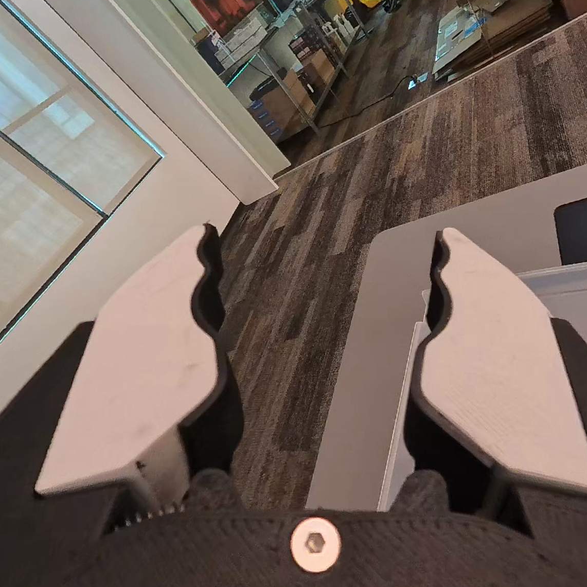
### Please report the distance between the lens and the surface at (359, 246). In m, please. Use a full sentence.
The z-distance from the camera to the surface at (359, 246) is 2.04 m.

### depth from camera for the surface at (59, 79)
In m, please. Use a full sentence.
The camera sees the surface at (59, 79) at a depth of 2.76 m.

### Is the surface at (471, 188) set back farther from the camera than the surface at (586, 483)?
Yes

### Of the surface at (374, 462) and the surface at (61, 319), which lies nearer to the camera? Use a full sentence.
Measured from the camera, the closer of the surface at (374, 462) and the surface at (61, 319) is the surface at (374, 462).

